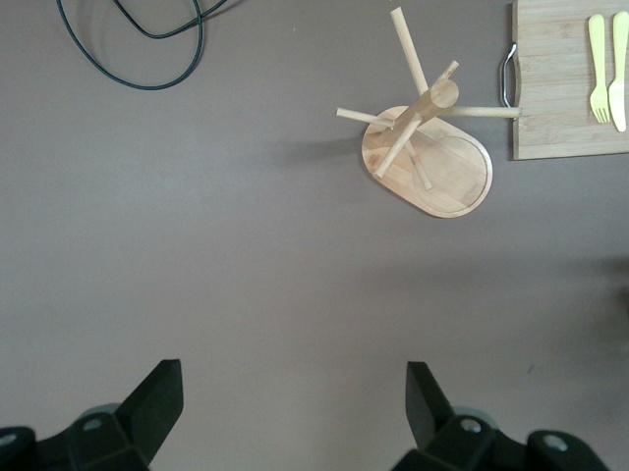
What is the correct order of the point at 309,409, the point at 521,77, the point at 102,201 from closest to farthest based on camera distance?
the point at 521,77 < the point at 102,201 < the point at 309,409

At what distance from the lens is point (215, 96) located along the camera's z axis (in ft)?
1.972

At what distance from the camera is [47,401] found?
0.663 m

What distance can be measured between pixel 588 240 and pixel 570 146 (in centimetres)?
16.1

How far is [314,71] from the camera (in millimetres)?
596

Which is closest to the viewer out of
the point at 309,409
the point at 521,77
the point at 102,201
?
the point at 521,77

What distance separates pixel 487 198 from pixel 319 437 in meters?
0.502

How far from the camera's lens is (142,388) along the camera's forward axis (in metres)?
0.125

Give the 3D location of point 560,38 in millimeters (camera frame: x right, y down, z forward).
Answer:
(369, -305, 573)

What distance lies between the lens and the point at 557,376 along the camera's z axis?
0.655m

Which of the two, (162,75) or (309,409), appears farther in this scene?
(309,409)

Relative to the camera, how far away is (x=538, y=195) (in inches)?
24.35

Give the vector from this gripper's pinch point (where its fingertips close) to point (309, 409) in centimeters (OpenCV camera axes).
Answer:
(-0.5, 23.6, 50.0)

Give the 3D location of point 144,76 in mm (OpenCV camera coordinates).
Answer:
(-273, -259, 597)

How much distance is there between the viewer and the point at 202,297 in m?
0.640

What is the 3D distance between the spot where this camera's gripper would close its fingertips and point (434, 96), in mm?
261

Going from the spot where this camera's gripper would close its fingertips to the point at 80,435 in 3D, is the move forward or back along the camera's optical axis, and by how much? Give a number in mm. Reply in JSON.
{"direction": "back", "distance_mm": 64}

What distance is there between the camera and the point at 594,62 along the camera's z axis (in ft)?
1.882

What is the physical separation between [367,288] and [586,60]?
0.488m

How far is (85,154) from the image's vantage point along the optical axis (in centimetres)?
61.2

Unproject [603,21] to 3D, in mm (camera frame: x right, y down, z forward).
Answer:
(427, -327, 566)

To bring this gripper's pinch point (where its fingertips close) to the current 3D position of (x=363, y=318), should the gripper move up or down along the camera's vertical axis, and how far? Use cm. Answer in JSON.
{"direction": "down", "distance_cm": 7.1}

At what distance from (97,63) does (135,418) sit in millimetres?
651

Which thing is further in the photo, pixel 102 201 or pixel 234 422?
pixel 234 422

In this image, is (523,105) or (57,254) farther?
(57,254)

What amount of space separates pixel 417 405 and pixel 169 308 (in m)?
0.586
